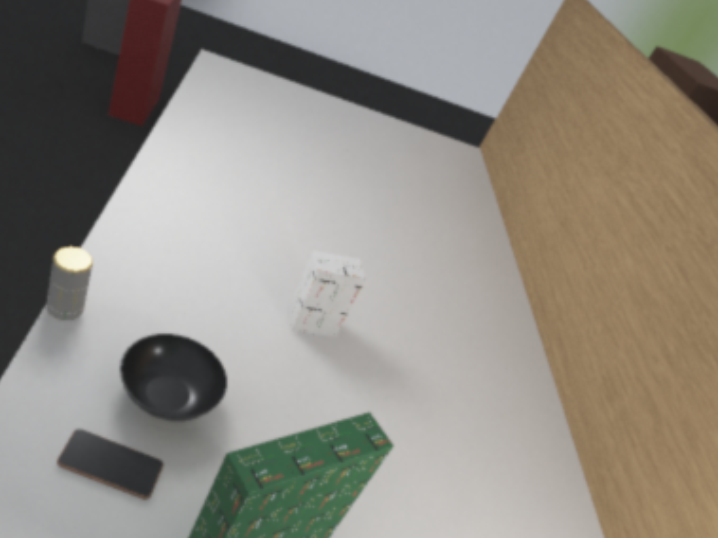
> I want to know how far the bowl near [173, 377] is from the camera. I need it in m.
1.133
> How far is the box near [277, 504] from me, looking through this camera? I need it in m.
0.770
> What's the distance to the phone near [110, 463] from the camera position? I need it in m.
0.955
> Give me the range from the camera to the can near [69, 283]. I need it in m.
1.079
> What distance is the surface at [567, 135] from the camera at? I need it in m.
1.925
